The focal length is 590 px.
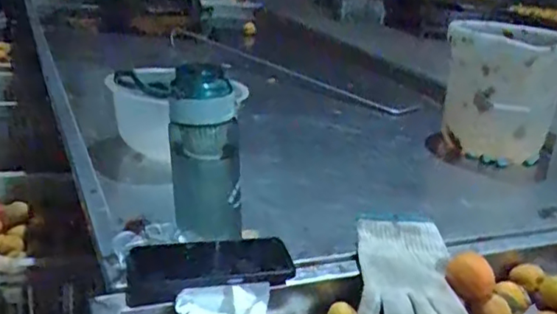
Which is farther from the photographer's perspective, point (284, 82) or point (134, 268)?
point (284, 82)

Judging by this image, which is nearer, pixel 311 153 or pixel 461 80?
pixel 311 153

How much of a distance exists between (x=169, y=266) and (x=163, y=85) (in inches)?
24.00

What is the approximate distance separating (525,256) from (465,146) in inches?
18.61

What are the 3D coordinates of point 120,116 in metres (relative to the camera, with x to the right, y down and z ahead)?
(-0.278, -0.070, 1.043)

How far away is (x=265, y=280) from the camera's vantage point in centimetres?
60.9

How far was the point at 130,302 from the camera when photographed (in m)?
0.571

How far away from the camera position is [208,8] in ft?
6.540

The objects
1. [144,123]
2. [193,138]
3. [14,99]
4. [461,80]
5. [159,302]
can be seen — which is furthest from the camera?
[14,99]

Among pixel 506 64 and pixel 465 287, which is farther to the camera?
pixel 506 64

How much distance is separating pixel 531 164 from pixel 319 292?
2.519 ft

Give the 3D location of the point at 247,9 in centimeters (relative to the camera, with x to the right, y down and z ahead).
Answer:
(-11.7, -55.2, 222.6)

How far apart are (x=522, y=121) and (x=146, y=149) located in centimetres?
75.2

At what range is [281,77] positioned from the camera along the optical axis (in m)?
1.393

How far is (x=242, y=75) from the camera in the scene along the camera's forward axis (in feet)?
4.367

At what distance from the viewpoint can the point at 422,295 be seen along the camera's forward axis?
0.647 metres

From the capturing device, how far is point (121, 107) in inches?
39.67

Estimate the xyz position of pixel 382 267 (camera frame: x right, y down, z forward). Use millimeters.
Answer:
(121, 128, 678)

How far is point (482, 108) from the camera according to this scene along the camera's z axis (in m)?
1.199

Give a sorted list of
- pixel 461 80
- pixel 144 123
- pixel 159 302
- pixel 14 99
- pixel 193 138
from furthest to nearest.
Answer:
pixel 14 99 > pixel 461 80 > pixel 144 123 > pixel 193 138 > pixel 159 302

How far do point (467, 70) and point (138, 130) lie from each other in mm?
686

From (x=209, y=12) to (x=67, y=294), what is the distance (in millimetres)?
1258

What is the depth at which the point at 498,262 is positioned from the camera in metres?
0.772
